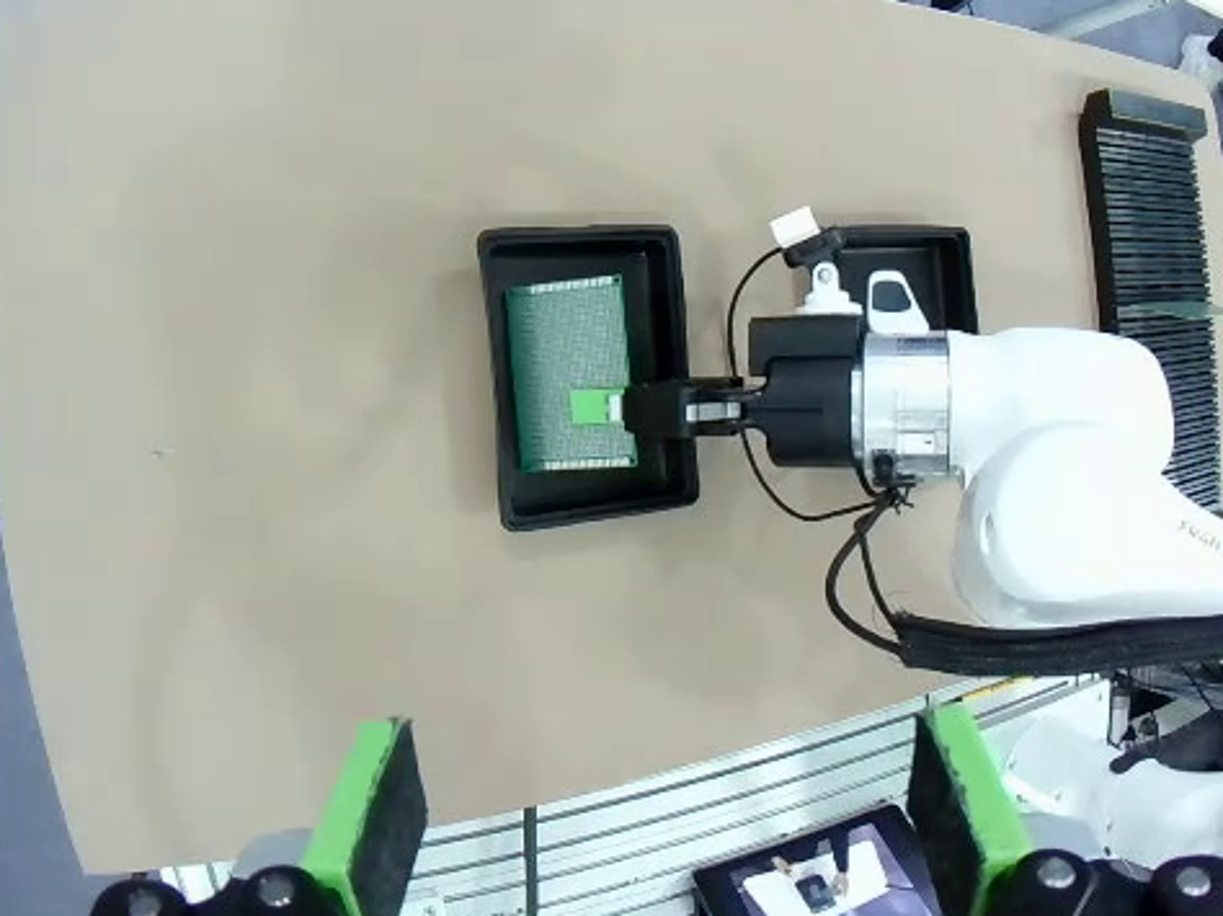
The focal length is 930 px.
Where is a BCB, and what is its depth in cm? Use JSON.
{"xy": [566, 367], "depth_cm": 61.8}
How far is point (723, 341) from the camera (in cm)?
66.7
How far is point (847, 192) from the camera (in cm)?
70.6
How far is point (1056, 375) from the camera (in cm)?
47.4
